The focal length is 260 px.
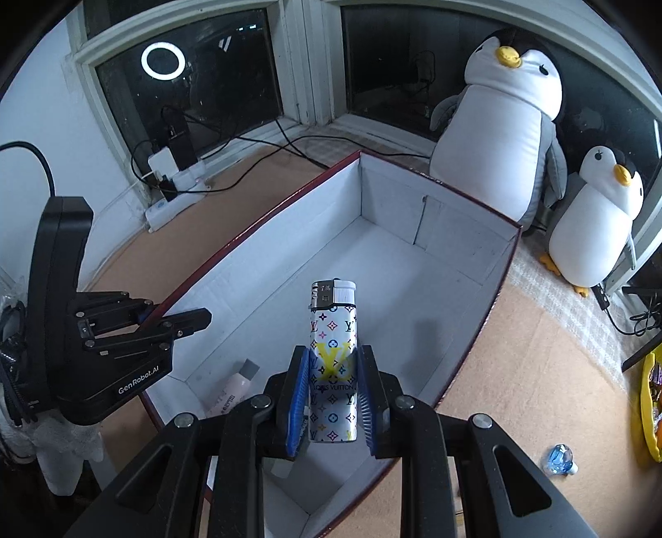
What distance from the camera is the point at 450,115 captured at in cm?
28.1

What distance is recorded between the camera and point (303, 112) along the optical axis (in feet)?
1.648

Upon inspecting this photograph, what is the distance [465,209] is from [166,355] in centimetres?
27.4

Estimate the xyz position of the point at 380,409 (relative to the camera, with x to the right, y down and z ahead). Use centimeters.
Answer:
(1.5, 3.8, 7.2)

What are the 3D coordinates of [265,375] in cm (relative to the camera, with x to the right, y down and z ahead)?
(-6.5, 8.6, 23.2)

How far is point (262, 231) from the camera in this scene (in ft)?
0.694

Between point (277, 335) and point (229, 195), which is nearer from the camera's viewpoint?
point (277, 335)

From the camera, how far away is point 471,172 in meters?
0.269

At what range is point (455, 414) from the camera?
199mm

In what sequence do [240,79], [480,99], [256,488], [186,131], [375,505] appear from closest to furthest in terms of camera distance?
[256,488], [375,505], [480,99], [186,131], [240,79]

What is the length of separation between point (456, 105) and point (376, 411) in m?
0.377

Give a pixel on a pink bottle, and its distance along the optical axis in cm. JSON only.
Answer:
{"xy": [235, 385], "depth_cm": 21.2}

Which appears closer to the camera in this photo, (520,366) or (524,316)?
(520,366)

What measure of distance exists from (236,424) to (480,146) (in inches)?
13.78

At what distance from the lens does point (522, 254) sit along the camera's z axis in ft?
0.965

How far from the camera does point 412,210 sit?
0.269 meters

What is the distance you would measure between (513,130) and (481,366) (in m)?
0.272

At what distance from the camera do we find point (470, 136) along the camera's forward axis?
0.811 feet

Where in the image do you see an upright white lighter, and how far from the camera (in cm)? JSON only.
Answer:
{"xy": [331, 315], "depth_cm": 12.1}
